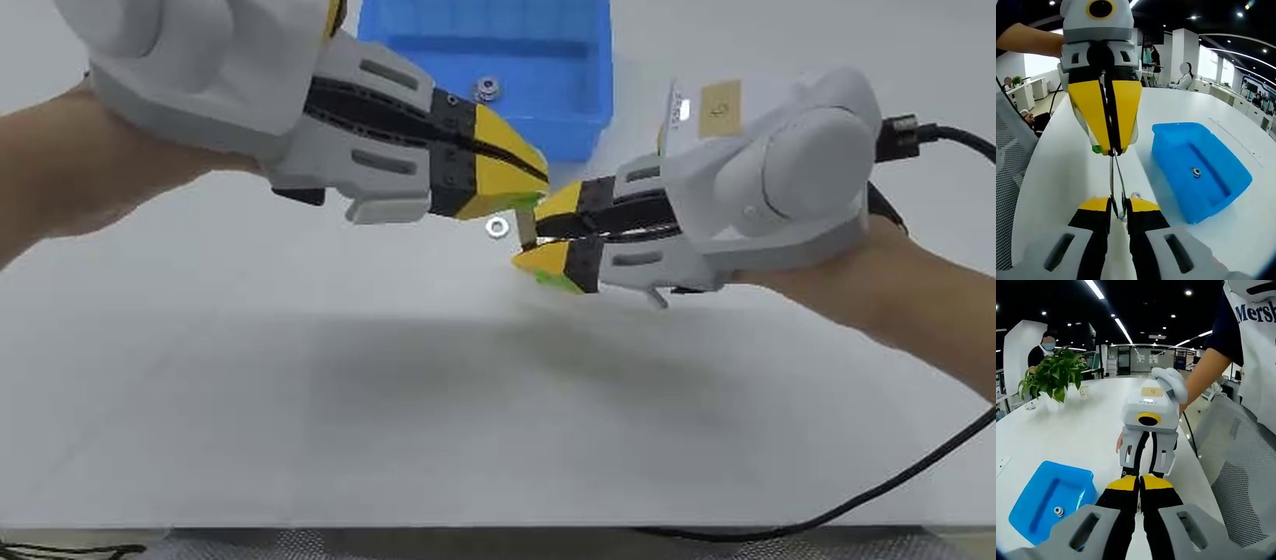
Seen from the camera, of the spot at pixel x=1047, y=97 and the spot at pixel x=1215, y=79 the further one is the spot at pixel x=1215, y=79.
In the comparison between the spot at pixel x=1146, y=164 and the spot at pixel x=1185, y=181, the closer to the camera is the spot at pixel x=1185, y=181.
The depth of the spot at pixel x=1163, y=181 is 0.181 meters.
Comparing the spot at pixel x=1069, y=238 with the spot at pixel x=1149, y=90, the object at greater depth is the spot at pixel x=1149, y=90.
distance from the spot at pixel x=1185, y=181 to the spot at pixel x=1149, y=90 is roughly 0.649 meters
Measured point to point, the spot at pixel x=1047, y=97 and the spot at pixel x=1146, y=164 are 4.203 meters apart.
